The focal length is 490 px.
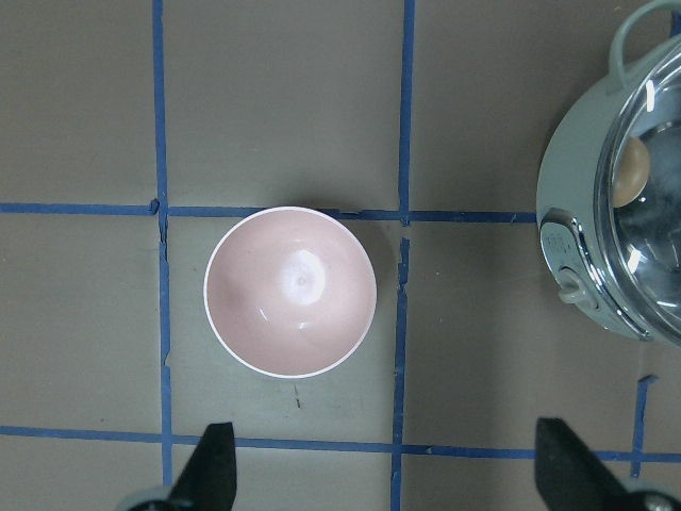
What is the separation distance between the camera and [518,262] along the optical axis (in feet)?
1.56

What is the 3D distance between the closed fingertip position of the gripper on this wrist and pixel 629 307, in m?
0.28

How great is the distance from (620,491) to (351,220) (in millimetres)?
383

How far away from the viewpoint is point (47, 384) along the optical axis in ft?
1.69

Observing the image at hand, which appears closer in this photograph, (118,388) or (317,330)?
(317,330)

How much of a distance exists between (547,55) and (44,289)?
0.55 m

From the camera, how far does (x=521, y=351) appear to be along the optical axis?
1.595 feet

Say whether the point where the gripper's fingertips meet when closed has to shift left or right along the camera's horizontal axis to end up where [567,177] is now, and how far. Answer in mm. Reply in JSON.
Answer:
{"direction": "right", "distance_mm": 163}

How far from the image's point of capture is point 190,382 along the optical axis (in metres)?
0.51

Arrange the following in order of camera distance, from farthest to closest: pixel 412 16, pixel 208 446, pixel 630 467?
pixel 630 467 → pixel 412 16 → pixel 208 446

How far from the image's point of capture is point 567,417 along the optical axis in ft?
1.61

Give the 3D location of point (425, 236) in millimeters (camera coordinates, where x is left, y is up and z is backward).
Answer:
(-78, 17, -479)

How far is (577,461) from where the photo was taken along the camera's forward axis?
0.393 feet

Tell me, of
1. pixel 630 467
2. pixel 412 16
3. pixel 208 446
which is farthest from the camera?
pixel 630 467

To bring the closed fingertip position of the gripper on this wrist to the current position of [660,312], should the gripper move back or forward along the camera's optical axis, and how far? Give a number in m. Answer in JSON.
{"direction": "forward", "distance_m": 0.200}

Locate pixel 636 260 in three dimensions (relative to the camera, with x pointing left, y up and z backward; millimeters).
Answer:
(-254, -5, -427)

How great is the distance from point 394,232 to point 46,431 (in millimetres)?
423

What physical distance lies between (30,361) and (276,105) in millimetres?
368

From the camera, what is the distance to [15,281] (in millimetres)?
504

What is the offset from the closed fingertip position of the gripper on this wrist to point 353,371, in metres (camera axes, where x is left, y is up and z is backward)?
(0.003, -0.059, -0.336)

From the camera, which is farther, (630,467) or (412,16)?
(630,467)

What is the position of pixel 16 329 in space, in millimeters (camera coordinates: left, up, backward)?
(342, -78, -510)

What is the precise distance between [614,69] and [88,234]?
485 millimetres

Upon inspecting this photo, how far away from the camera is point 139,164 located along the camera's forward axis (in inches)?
19.10

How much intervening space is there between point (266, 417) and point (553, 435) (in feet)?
1.36

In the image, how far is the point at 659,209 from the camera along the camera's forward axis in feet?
1.40

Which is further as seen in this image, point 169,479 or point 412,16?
point 169,479
